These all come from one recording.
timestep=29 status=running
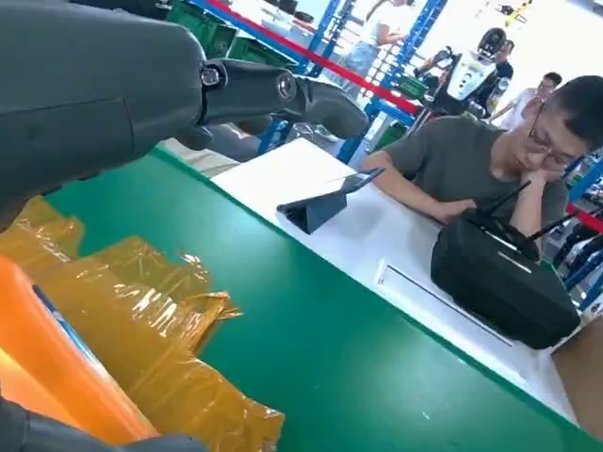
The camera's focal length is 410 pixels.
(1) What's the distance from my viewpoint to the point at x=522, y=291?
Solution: 0.773 m
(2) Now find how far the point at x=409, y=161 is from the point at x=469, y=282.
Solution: 0.559 m
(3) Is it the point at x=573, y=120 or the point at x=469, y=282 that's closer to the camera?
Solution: The point at x=469, y=282
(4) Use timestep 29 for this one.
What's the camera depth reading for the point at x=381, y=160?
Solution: 1.264 m
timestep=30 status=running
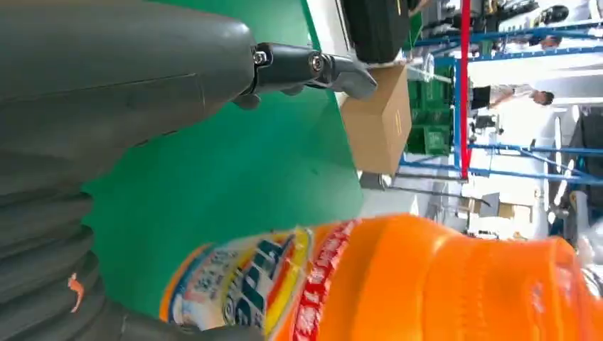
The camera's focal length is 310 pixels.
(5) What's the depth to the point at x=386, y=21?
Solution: 0.731 m
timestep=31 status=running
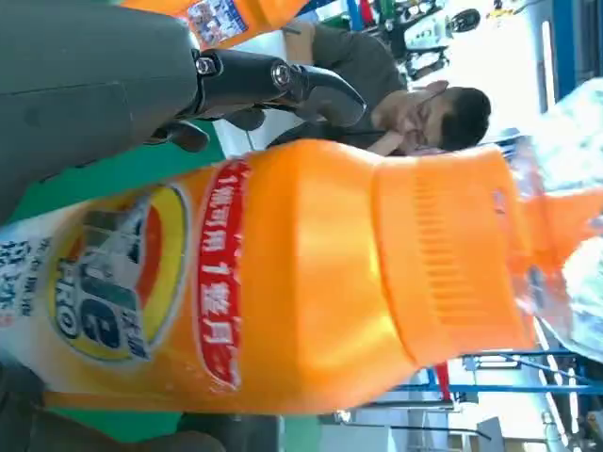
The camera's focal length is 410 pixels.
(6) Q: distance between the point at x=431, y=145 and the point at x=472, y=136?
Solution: 0.102 m
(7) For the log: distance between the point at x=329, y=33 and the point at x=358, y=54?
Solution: 0.109 m
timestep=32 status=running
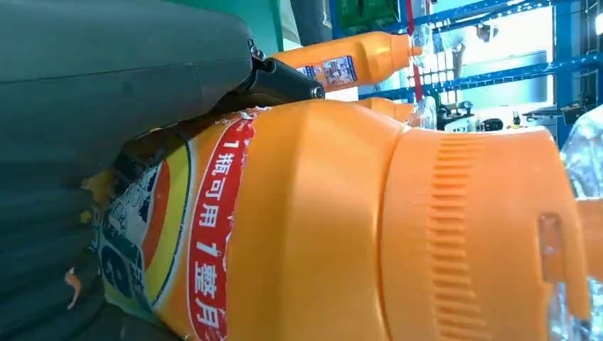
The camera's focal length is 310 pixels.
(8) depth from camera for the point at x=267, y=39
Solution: 0.655 m
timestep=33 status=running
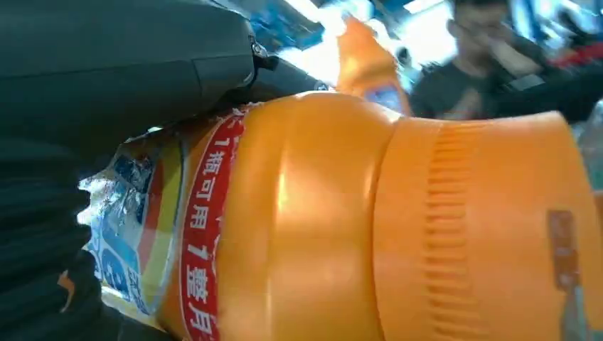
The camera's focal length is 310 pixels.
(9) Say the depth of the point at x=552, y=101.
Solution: 0.618 m
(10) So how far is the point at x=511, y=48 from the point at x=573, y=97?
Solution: 0.387 m
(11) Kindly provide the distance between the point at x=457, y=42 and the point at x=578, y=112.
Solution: 0.547 m
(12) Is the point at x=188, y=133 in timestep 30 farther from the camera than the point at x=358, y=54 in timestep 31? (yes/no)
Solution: No
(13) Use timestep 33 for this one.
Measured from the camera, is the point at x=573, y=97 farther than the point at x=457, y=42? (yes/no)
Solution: No
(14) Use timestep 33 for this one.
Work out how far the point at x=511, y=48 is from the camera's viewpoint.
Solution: 0.903 m
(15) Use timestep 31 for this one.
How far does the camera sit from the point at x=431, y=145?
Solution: 1.142 m
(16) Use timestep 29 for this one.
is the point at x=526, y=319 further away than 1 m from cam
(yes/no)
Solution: No
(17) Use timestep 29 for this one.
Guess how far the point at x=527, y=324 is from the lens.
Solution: 0.771 m
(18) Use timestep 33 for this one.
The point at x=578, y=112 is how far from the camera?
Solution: 0.600 m
